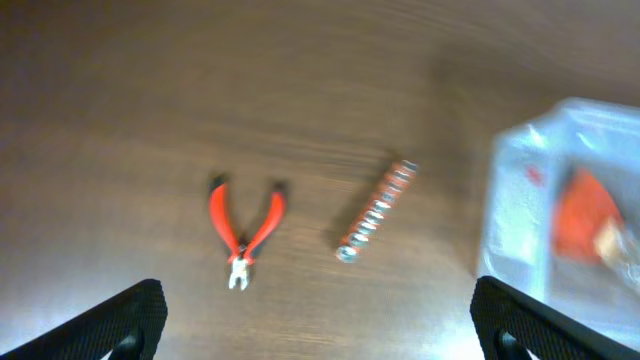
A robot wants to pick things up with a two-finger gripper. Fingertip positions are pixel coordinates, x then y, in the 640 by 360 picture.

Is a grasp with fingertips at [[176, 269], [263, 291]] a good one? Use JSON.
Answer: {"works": false, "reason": "slips"}

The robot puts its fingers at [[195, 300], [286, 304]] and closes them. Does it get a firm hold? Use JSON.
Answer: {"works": false, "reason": "misses"}

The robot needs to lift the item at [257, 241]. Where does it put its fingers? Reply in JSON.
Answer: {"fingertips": [[202, 212], [292, 218]]}

